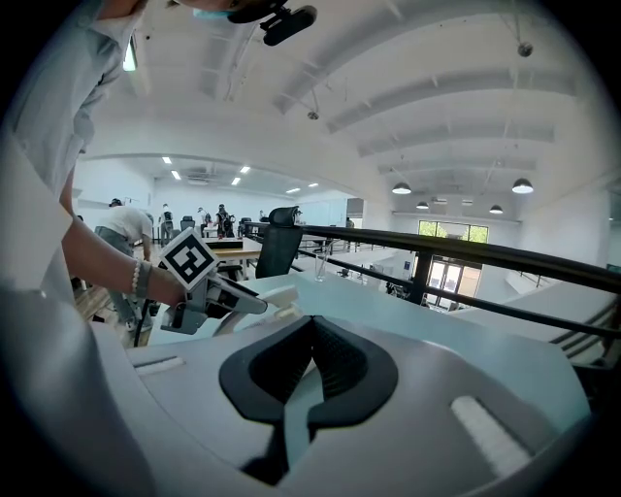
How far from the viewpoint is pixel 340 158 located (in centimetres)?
380.8

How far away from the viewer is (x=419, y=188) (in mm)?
4629

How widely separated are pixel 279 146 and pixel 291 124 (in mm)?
682

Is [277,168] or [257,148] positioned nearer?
[257,148]

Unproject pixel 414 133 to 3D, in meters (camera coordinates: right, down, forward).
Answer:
(2.506, -2.714, 2.620)

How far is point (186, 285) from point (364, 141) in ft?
15.485

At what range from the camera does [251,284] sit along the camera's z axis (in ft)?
2.009

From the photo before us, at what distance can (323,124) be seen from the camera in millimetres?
3027

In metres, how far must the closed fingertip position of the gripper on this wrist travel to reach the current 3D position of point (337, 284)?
0.598

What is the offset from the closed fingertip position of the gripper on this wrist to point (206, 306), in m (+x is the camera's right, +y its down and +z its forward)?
(-0.172, 0.052, 0.094)

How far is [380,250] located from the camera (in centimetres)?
569.1

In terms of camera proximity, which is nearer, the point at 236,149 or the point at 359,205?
the point at 236,149

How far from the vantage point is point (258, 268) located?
1219 millimetres

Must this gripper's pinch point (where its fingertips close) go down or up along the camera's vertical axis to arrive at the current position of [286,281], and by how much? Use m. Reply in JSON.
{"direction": "down", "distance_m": 0.130}

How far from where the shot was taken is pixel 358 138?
339.9 cm

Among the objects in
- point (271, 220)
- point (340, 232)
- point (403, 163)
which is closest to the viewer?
point (340, 232)

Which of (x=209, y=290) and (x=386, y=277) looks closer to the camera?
(x=209, y=290)

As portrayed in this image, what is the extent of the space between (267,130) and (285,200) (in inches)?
122.06

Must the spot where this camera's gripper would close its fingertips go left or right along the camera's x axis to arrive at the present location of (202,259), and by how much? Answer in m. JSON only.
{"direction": "left", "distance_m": 0.153}

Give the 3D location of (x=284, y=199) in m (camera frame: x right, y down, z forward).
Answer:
(-1.110, -1.754, 5.562)

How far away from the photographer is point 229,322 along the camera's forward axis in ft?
0.763

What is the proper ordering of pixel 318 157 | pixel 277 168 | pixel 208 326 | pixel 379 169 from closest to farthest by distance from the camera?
pixel 208 326 < pixel 277 168 < pixel 318 157 < pixel 379 169

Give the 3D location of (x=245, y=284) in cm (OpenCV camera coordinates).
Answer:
(-30.6, 18.6, 60.9)

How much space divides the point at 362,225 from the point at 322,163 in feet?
8.459

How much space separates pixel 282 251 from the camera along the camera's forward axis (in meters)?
1.029

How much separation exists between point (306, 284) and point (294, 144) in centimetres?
342.5

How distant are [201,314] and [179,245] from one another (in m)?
0.112
